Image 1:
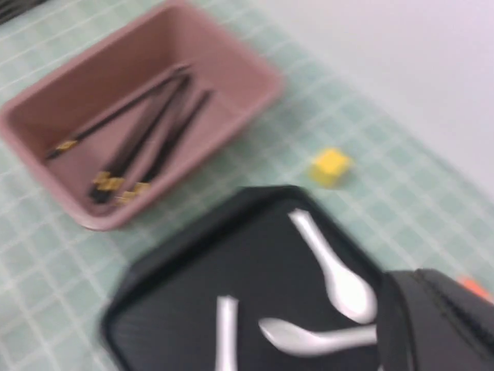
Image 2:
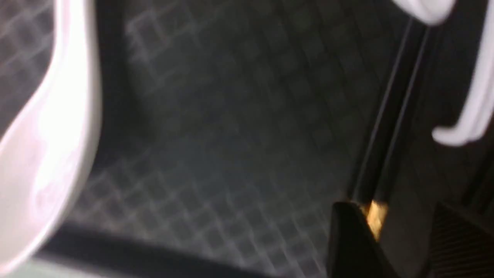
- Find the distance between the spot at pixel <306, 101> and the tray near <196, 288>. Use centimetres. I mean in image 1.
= 29.9
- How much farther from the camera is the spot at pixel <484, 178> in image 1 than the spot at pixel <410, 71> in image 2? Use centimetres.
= 46.8
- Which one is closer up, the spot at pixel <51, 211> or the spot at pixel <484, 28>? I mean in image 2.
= spot at pixel <484, 28>
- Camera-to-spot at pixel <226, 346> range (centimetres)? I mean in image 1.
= 50.2
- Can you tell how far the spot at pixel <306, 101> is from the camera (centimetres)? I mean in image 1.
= 65.4
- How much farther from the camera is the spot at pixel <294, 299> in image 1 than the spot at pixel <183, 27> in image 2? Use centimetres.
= 40.6
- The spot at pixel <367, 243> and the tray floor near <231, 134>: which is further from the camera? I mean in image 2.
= tray floor near <231, 134>
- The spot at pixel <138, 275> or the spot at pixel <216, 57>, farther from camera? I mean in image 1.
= spot at pixel <216, 57>
